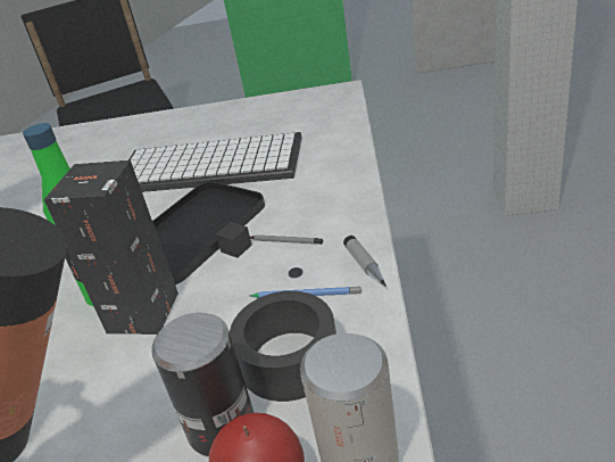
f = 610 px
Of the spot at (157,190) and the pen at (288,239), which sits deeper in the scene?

The spot at (157,190).

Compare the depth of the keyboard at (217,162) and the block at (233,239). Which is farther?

The keyboard is further away.

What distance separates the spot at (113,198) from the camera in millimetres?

Close to 602mm.

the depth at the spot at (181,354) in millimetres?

Looks like 493mm.

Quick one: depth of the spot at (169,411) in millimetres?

604mm.

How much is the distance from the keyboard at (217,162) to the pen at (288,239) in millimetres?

I get 251mm.

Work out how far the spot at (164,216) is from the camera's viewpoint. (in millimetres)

Maybe 886mm.

